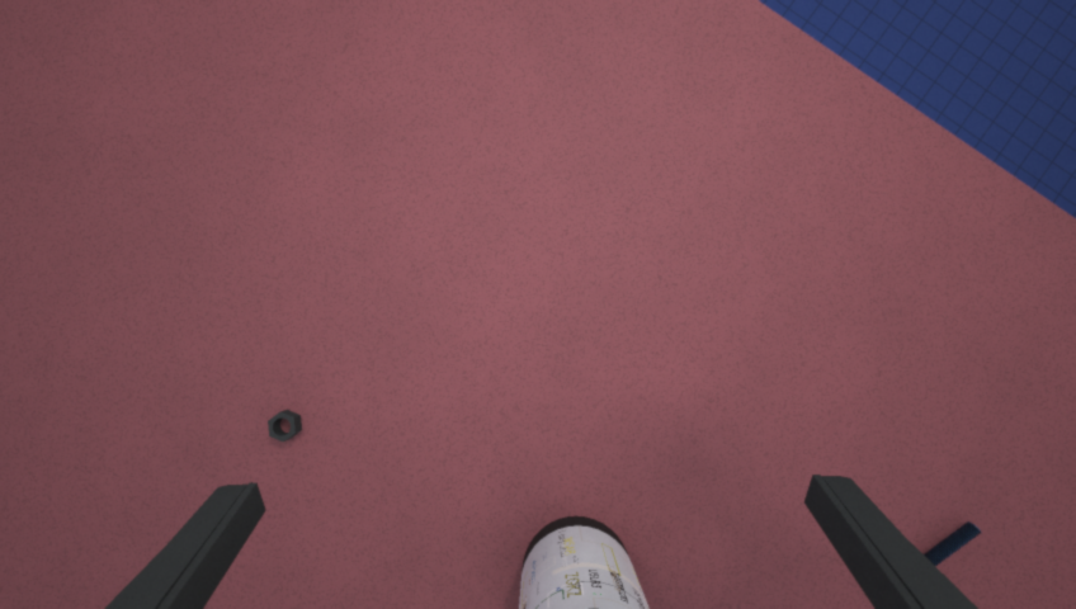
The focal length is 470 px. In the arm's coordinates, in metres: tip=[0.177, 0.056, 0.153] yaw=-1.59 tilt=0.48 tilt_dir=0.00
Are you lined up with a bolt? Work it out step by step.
Bolt: pixel (952, 543)
Where the gripper would land: (539, 381)
Error right in the picture ≈ 0.242 m
Error up in the picture ≈ -0.098 m
Picture right, in the arm's axes = (cos(yaw), sin(yaw)) = (cos(-1.59), sin(-1.59)) = (-0.019, -1.000)
Picture up, in the arm's axes = (-sin(yaw), cos(yaw)) = (1.000, -0.019)
Move = error right × picture right + error up × picture up = 0.242 × (-0.019, -1.000) + (-0.098) × (1.000, -0.019) = (-0.103, -0.240) m
Goal = tip + move = (0.177, 0.056) + (-0.103, -0.240) = (0.074, -0.184) m
Length of the move = √((-0.103)² + (-0.240)²) = 0.261 m
Lined up (within 0.02 m)? 0.261 ≥ 0.02, so no
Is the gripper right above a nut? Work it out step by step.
Nut: pixel (277, 429)
Where the gripper would land: (539, 381)
Error right in the picture ≈ -0.163 m
Error up in the picture ≈ -0.026 m
Picture right, in the arm's axes = (cos(yaw), sin(yaw)) = (cos(-1.59), sin(-1.59)) = (-0.019, -1.000)
Picture up, in the arm's axes = (-sin(yaw), cos(yaw)) = (1.000, -0.019)
Move = error right × picture right + error up × picture up = -0.163 × (-0.019, -1.000) + (-0.026) × (1.000, -0.019) = (-0.023, 0.163) m
Goal = tip + move = (0.177, 0.056) + (-0.023, 0.163) = (0.154, 0.219) m
Length of the move = √((-0.023)² + 0.163²) = 0.165 m
Lined up (within 0.02 m)? 0.165 ≥ 0.02, so no
